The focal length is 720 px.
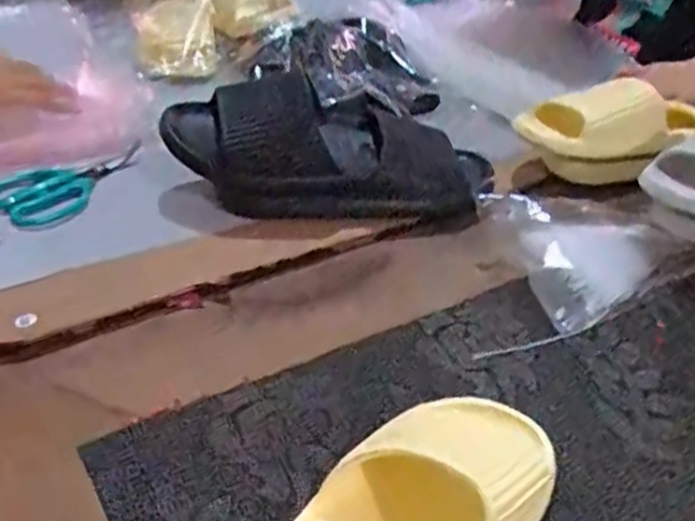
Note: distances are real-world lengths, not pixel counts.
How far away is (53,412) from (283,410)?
184mm

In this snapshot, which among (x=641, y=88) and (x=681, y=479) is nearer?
(x=681, y=479)

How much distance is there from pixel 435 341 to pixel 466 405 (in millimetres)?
98

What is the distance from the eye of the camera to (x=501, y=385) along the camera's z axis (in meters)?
0.524

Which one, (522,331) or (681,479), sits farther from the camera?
(522,331)

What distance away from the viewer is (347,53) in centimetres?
88.2

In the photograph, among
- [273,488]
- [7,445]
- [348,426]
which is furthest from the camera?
[7,445]

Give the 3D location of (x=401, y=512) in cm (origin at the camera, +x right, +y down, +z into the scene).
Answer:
(2.8, 12.9, 37.0)

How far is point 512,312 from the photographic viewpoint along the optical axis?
569 mm

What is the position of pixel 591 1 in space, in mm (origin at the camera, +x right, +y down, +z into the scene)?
(420, -446, 1242)

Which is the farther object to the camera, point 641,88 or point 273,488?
point 641,88

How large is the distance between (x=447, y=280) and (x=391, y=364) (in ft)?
0.461

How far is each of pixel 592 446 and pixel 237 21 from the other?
680mm

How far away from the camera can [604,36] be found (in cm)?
126.4

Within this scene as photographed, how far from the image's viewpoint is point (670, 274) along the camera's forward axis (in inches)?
24.20

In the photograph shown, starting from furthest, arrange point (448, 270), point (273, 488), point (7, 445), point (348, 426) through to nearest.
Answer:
1. point (448, 270)
2. point (7, 445)
3. point (348, 426)
4. point (273, 488)

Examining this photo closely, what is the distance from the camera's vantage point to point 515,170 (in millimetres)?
758

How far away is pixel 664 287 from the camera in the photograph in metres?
0.606

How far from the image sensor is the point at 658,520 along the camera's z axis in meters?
0.439

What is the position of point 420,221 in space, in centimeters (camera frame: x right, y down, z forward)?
(6.7, -3.6, 66.4)

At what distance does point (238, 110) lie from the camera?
0.671 metres

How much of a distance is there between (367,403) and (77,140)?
1.470 ft

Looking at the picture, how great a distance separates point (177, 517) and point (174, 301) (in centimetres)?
19.2
